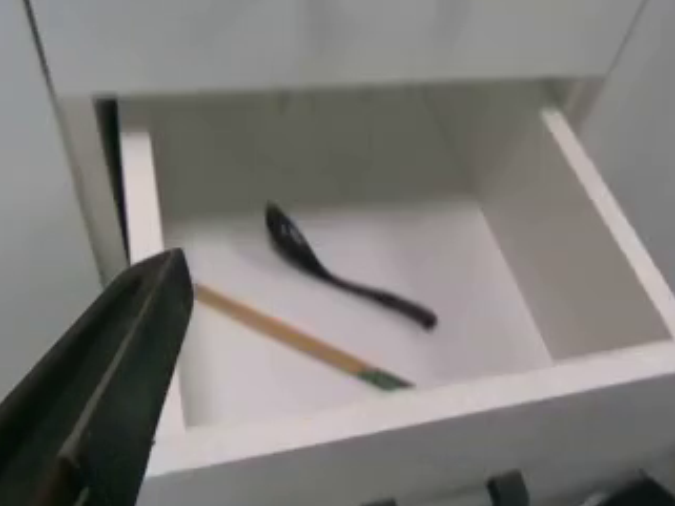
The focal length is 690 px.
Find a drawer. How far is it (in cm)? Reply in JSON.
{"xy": [186, 1], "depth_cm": 36.3}
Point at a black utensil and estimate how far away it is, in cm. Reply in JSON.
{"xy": [284, 236], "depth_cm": 52.1}
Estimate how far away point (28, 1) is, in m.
0.342
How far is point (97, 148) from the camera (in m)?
0.435
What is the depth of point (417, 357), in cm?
51.2
